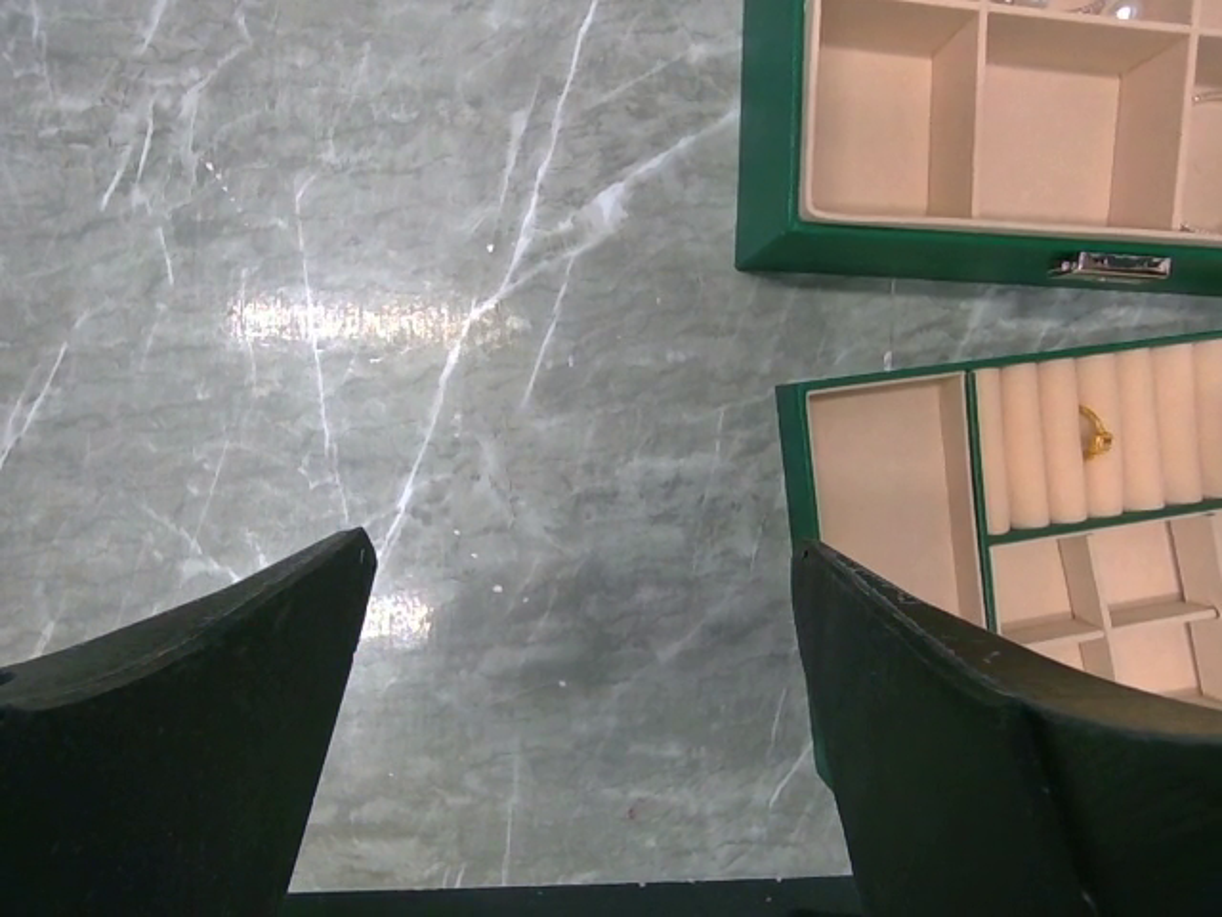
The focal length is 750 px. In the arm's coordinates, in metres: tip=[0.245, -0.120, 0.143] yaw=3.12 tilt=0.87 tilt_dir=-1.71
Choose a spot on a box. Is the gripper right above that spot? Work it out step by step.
Box: pixel (1051, 94)
Spot straight below the gripper: (543, 504)
Offset right in the picture ≈ 0.195 m
Offset up in the picture ≈ 0.162 m
Picture right, in the arm's axes = (cos(yaw), sin(yaw)) = (cos(3.12), sin(3.12)) = (-1.000, 0.022)
Picture up, in the arm's axes = (-sin(yaw), cos(yaw)) = (-0.022, -1.000)
Move = offset right × picture right + offset up × picture up = 0.195 × (-1.000, 0.022) + 0.162 × (-0.022, -1.000) = (-0.199, -0.158) m
New position = tip + move = (0.245, -0.120) + (-0.199, -0.158) = (0.046, -0.278) m
Distance to move = √((-0.199)² + (-0.158)²) = 0.254 m
Lined up (within 0.02 m)? 0.254 ≥ 0.02, so no
